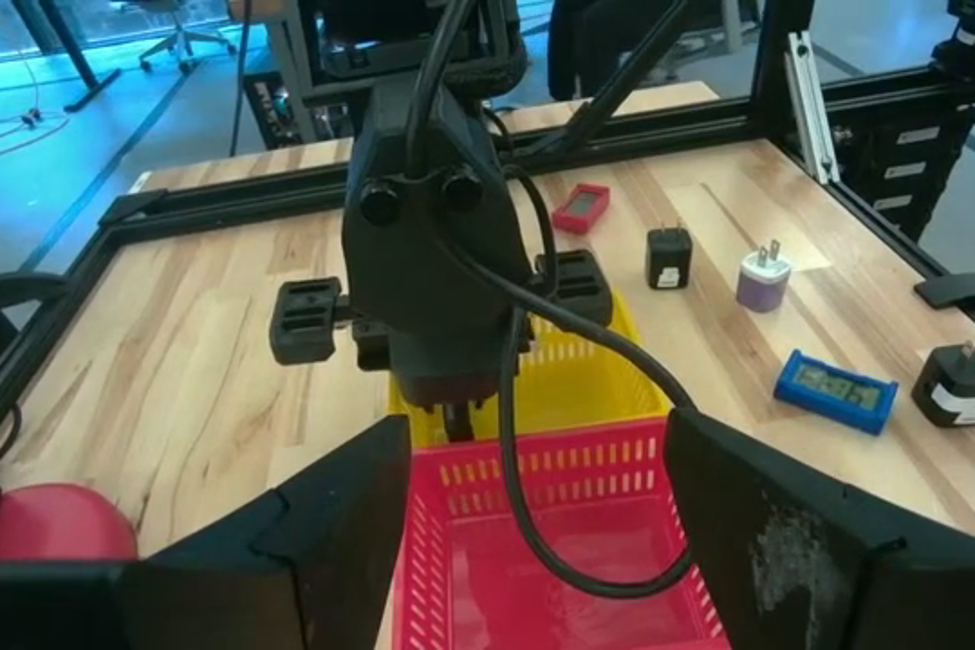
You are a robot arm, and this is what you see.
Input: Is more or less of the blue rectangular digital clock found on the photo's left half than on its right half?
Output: Less.
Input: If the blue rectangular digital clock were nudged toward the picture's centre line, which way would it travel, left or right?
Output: Left.
